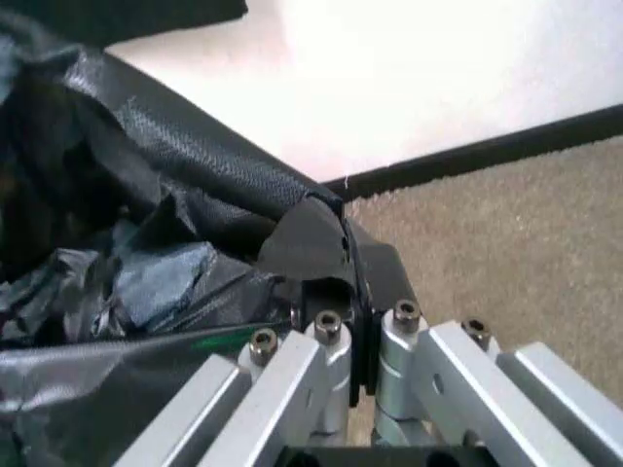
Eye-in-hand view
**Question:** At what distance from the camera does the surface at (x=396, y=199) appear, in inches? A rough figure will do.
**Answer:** 24

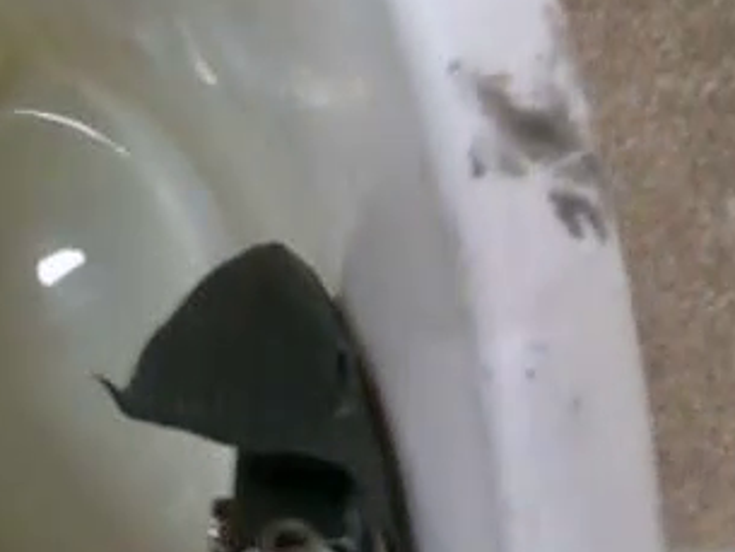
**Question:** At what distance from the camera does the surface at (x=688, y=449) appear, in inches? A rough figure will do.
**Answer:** 13

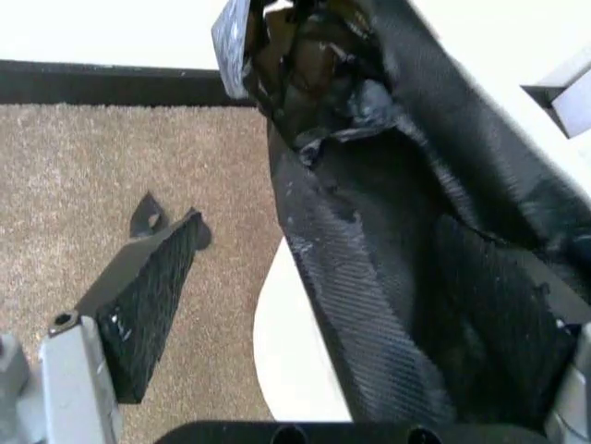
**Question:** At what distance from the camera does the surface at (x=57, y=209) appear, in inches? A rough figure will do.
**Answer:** 14

